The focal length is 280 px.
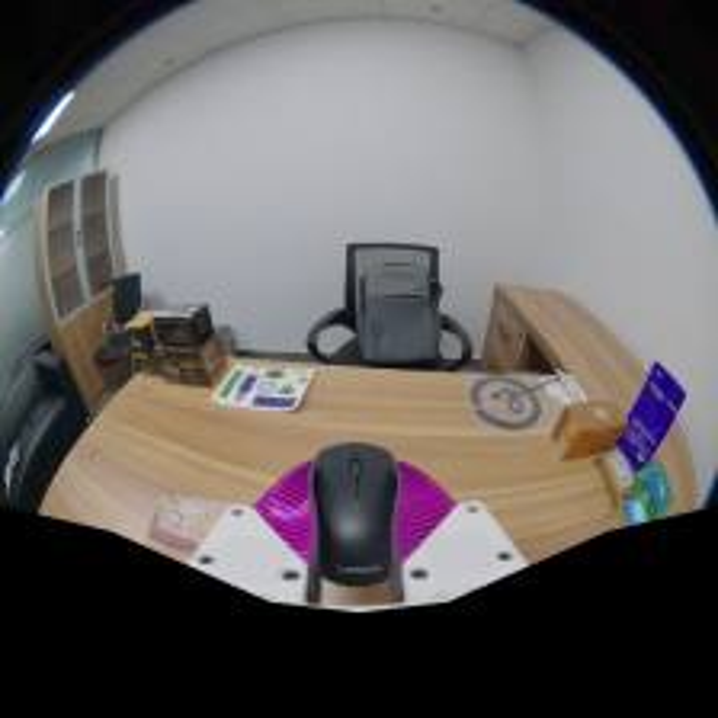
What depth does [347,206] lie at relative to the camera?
1.436 metres

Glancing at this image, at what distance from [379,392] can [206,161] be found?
1.872 metres

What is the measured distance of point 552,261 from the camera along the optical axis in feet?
4.240

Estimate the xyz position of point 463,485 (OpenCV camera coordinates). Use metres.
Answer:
(0.152, 0.188, 0.361)

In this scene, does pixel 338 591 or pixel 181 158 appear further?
pixel 181 158

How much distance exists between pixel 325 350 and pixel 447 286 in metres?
0.952

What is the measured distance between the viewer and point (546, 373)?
903 mm

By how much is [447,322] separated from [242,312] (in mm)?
1418

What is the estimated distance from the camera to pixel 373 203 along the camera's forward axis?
1410mm

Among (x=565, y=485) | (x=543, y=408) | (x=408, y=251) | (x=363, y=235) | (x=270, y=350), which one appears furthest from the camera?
(x=270, y=350)

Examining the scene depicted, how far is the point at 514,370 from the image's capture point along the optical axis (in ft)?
3.210

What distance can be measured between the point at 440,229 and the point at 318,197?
72.3 centimetres

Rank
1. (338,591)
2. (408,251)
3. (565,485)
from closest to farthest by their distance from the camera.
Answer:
(338,591)
(565,485)
(408,251)

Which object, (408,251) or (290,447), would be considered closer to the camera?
(290,447)

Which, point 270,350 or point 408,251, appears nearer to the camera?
point 408,251

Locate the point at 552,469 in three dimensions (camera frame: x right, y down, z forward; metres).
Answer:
(0.324, 0.188, 0.357)

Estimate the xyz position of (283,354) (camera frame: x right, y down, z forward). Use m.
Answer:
(-0.558, -0.026, 2.018)

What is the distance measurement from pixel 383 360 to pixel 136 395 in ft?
2.840

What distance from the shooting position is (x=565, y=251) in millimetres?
1139

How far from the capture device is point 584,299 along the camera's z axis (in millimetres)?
1014

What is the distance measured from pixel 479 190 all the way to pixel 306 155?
1.009 m

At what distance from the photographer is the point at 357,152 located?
125.2 centimetres

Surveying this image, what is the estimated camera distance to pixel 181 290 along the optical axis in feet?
5.946
